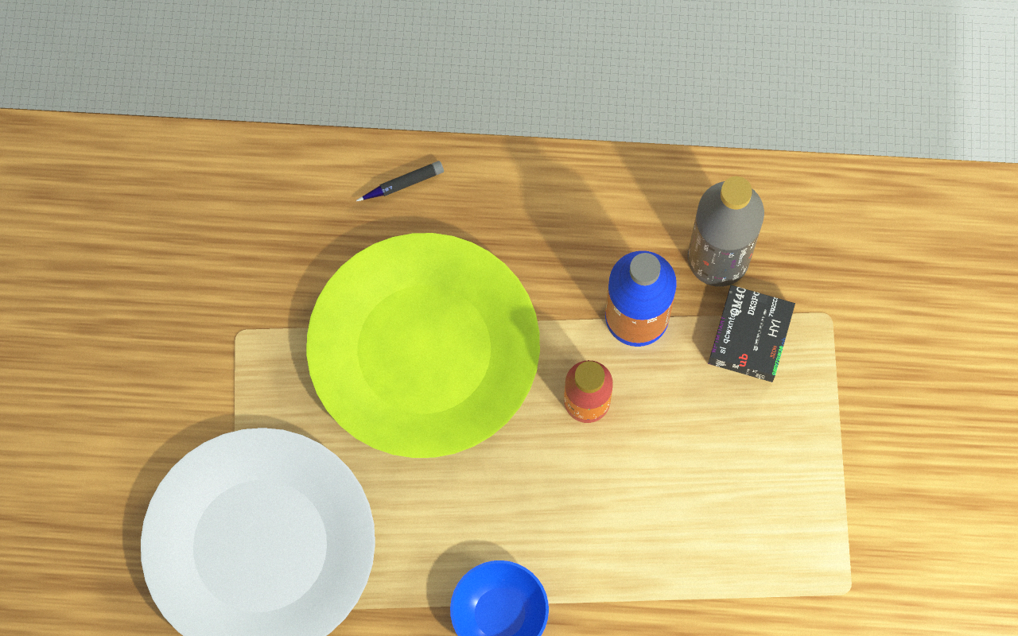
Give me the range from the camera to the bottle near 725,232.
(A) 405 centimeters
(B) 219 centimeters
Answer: B
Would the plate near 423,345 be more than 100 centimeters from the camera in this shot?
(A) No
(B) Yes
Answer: B
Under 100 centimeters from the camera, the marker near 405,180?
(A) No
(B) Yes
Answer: A
